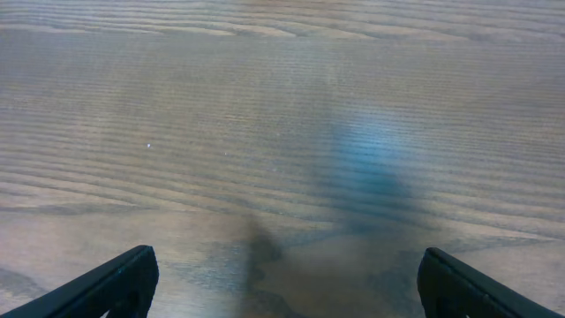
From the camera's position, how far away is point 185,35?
0.287 meters

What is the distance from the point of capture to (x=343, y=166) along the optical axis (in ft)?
0.674

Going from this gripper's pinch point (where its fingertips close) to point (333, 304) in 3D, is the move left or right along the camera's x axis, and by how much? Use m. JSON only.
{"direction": "right", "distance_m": 0.029}

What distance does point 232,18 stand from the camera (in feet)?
0.969

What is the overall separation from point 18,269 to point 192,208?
0.382ft

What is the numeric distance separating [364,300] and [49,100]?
30.4 cm

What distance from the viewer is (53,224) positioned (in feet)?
0.649

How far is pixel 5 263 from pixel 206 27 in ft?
0.820

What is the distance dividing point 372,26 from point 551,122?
165mm

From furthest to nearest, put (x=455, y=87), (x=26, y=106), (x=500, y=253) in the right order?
1. (x=26, y=106)
2. (x=455, y=87)
3. (x=500, y=253)

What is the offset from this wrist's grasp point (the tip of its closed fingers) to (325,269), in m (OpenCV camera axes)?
(0.026, 0.033, 0.077)

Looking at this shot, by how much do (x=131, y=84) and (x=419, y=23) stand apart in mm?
277

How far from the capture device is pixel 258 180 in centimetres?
20.4

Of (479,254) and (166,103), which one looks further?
(166,103)

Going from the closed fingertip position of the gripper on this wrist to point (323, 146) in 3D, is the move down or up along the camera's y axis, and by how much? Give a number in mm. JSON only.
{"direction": "up", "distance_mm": 43}

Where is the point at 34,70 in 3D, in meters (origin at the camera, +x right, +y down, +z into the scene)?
(-0.243, -0.087, 0.276)

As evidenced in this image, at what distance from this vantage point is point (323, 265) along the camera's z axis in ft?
0.571

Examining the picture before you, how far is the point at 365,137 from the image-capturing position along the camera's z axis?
8.49 inches

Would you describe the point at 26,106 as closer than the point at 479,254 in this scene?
No

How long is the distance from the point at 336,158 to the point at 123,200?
0.512 ft

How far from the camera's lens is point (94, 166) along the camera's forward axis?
0.218 meters

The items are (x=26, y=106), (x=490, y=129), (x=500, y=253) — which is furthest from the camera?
(x=26, y=106)

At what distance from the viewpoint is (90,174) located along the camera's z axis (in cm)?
21.6

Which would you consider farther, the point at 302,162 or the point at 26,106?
the point at 26,106

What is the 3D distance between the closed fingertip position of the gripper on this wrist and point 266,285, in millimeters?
87

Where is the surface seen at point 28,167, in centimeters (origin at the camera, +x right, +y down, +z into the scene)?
(-20.1, 0.6, 22.2)

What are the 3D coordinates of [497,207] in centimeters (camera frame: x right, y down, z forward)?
(13.8, 3.1, 18.3)
